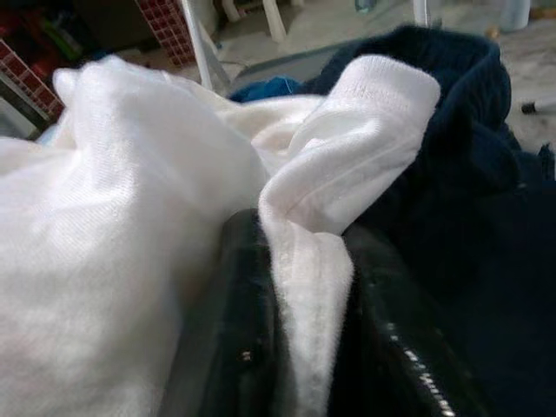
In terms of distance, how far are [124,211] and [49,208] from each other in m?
0.020

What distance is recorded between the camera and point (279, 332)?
0.058 m

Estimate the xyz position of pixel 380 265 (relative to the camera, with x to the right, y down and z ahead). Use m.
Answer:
(0.019, 0.011, 0.066)

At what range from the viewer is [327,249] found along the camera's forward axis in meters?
0.068

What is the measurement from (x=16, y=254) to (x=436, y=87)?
104mm

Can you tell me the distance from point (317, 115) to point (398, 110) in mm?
20

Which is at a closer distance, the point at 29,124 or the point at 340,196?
the point at 340,196

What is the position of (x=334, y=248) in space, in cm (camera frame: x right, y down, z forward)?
(1.1, 0.8, 6.9)

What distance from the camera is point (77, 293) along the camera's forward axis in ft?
0.203

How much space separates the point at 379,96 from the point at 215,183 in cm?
4.6

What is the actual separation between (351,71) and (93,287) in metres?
0.078

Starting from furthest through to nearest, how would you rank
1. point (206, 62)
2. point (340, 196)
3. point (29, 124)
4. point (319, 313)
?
1. point (29, 124)
2. point (206, 62)
3. point (340, 196)
4. point (319, 313)

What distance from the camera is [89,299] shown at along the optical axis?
0.202 feet

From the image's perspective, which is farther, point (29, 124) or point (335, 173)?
point (29, 124)

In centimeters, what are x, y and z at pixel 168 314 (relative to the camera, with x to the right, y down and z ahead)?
(-2.2, 2.1, 6.9)

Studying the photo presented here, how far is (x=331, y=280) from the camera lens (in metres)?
0.063

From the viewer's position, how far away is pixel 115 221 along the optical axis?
2.59 inches

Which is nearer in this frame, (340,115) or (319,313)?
(319,313)

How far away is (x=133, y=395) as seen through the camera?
6.1 cm

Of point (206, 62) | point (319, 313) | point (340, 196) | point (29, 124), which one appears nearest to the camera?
point (319, 313)

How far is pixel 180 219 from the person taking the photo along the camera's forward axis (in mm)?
77

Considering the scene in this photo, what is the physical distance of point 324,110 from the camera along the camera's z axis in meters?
0.091

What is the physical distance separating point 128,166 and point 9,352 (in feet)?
0.127
